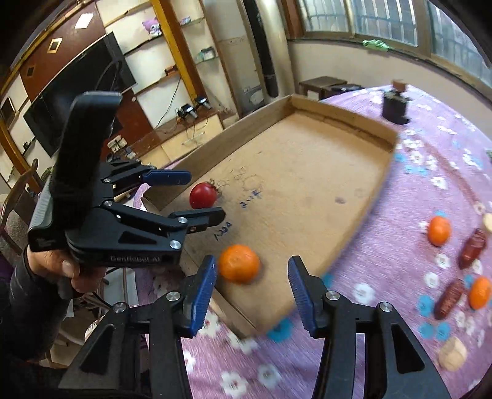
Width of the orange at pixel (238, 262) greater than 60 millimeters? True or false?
False.
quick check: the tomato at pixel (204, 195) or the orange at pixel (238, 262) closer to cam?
The orange is nearer the lens.
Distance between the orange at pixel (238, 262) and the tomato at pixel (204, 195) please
Estimated: 9.0 centimeters.
